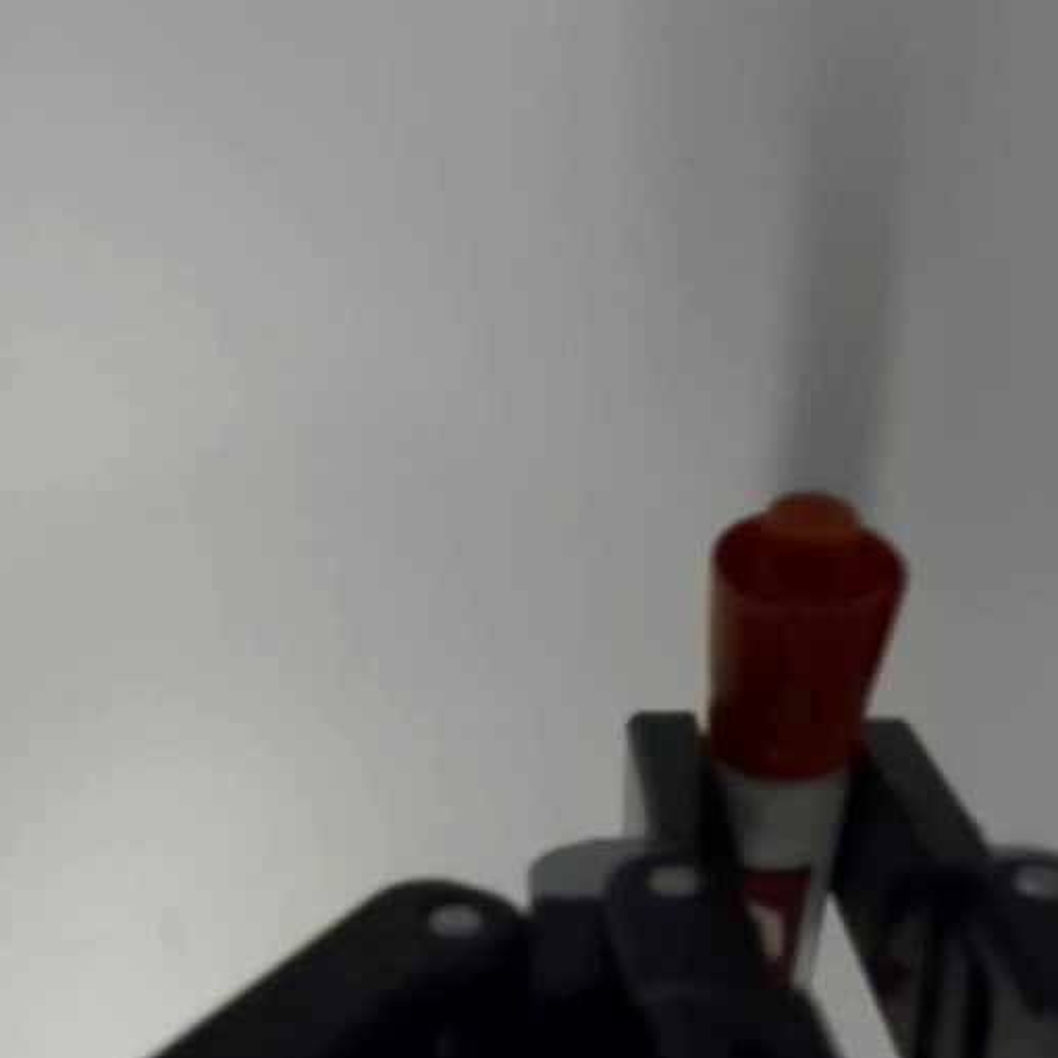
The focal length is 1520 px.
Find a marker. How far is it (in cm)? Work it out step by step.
Pixel: (805, 570)
Edge pixels: (707, 713), (856, 749)
Size in the image = √((856 − 707)² + (749 − 713)²) = 153 px
Real size ≈ 1.6 cm
Depth = focal length × real size / size in the image = 1520 × 1.6 / 153 = 15.9 cm
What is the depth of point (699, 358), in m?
0.28
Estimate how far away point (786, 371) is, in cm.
28.0
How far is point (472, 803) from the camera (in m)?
0.29
